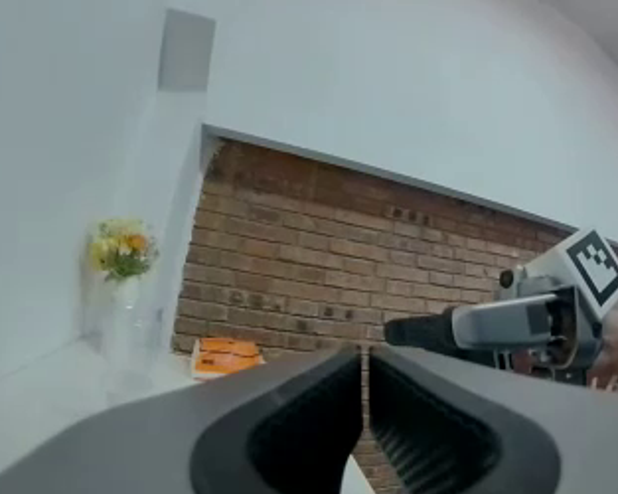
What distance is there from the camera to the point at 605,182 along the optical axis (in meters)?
1.186

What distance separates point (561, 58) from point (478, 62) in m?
0.811

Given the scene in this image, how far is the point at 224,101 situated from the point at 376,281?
78.3cm

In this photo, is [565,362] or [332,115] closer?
[565,362]

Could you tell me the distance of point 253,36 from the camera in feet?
2.804

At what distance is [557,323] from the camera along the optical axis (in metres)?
0.160

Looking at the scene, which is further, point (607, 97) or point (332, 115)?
point (607, 97)

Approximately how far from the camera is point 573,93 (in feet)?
3.812

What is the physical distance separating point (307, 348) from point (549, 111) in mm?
1592

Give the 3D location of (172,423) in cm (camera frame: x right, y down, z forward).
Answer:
(-3.3, 4.2, 6.6)

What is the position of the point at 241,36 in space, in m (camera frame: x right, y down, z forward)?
(-0.246, -0.679, 0.846)

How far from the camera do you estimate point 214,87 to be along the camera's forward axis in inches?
32.85

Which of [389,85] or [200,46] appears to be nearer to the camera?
[200,46]

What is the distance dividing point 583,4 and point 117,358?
2922mm

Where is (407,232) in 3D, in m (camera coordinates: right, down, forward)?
(0.370, -0.052, 1.080)

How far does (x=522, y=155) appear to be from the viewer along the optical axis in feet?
3.455

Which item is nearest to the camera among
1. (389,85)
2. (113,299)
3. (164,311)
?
(113,299)

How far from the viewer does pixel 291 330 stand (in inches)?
39.22

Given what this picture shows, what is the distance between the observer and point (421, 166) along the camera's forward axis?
3.136 feet

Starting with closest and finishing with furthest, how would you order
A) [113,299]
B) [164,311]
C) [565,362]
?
[565,362] → [113,299] → [164,311]

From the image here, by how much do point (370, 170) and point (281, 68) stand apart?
45.2 cm

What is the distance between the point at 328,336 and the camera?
101.9 cm

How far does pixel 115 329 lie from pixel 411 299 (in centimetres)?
92.7
